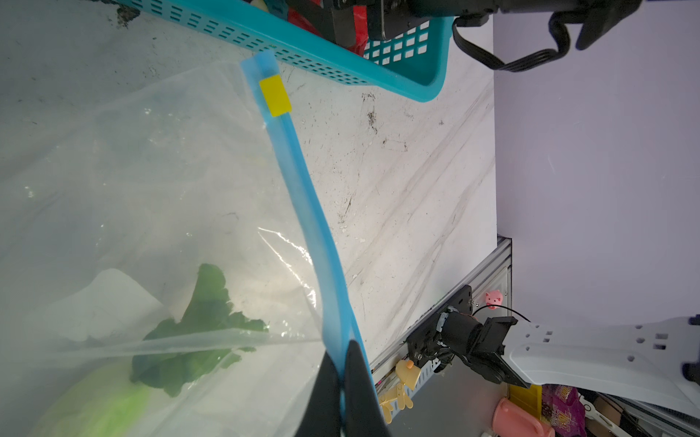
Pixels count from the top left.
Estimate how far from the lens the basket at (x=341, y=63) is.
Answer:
0.165 m.
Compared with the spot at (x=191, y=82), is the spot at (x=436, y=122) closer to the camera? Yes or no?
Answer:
No.
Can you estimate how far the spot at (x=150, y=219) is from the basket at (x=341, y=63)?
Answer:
0.188 m.
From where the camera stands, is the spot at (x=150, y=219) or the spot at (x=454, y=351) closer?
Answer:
The spot at (x=150, y=219).
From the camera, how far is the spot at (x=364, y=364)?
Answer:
0.081 m.
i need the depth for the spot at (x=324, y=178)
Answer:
0.291 m.
